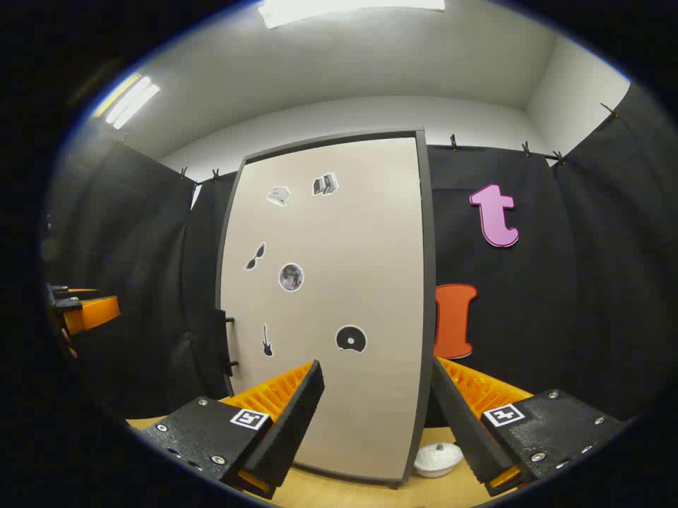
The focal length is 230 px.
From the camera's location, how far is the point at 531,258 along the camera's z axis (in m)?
0.663

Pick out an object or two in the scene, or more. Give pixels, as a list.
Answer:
- pale ceiling (344, 63)

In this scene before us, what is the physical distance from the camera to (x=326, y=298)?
319 mm

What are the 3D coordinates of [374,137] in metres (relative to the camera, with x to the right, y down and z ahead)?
(0.056, -0.240, 0.354)

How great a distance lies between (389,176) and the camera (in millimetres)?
323

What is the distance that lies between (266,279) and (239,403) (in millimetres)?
296

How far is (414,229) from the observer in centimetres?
29.1

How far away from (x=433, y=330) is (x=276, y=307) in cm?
24.2

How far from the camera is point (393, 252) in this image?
0.296m

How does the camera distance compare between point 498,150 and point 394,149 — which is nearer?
point 394,149

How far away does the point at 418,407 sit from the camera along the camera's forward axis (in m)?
0.234

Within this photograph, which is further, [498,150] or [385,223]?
[498,150]

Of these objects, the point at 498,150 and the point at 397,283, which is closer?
the point at 397,283

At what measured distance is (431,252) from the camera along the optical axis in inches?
10.79

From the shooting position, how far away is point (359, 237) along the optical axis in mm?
319

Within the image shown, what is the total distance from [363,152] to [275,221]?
202 millimetres

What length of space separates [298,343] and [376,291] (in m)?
0.156

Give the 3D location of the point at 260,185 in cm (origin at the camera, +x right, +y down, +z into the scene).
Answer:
(-16.3, -15.6, 41.9)
